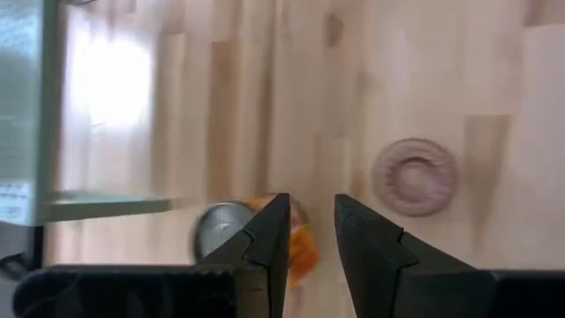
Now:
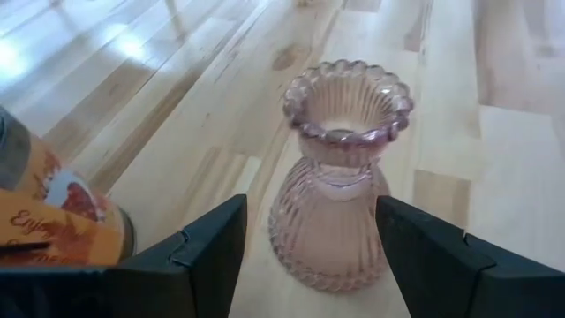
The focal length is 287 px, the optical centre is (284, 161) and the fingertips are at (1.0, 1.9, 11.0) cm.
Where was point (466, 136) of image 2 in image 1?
[510, 66]
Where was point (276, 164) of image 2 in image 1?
[363, 140]
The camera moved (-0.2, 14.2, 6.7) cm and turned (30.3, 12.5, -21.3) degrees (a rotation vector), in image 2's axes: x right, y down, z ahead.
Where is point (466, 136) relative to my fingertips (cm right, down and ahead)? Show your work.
Match in image 1: (510, 66)
Lens distortion: small
Without the rotation = (510, 66) rotated by (-30.3, -12.5, 21.3) degrees = (419, 291)
Disparity in y = 291 - 136 = 155 px
Pixels from centre = 291 - 161 = 130 px
Depth = (focal length × move down - pixels from centre × move ahead) / disparity = (287 × 14.2 - 130 × 6.7) / 155 = (4075.4 - 871) / 155 = 3204.4 / 155 = 20.7 cm
Right of the camera ≈ 13.3 cm
Down from the camera ≈ -1.8 cm
From the fingertips = (right, down, depth) - fingertips = (13.3, -1.8, 20.7) - (1.0, 1.9, 11.0) = (12.3, -3.7, 9.7) cm
Is that point where the fingertips would close? no
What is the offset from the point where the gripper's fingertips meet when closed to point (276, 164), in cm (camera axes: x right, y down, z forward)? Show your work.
Match in image 1: (363, 140)
Lens distortion: small
Without the rotation = (363, 140) rotated by (-30.3, -12.5, 21.3) degrees = (276, 319)
Disparity in y = 319 - 164 = 155 px
Pixels from centre = 319 - 161 = 158 px
Depth = (focal length × move down - pixels from centre × move ahead) / disparity = (287 × 14.2 - 158 × 6.7) / 155 = (4075.4 - 1058.6) / 155 = 3016.8 / 155 = 19.5 cm
Right of the camera = (x - centre x) × depth / focal length = (276 - 284) × 19.5 / 287 = -0.5 cm
Down from the camera = (y - centre y) × depth / focal length = (164 - 161) × 19.5 / 287 = 0.2 cm
From the fingertips = (right, down, depth) - fingertips = (-0.5, 0.2, 19.5) - (1.0, 1.9, 11.0) = (-1.5, -1.7, 8.5) cm
Is that point where the fingertips would close? no
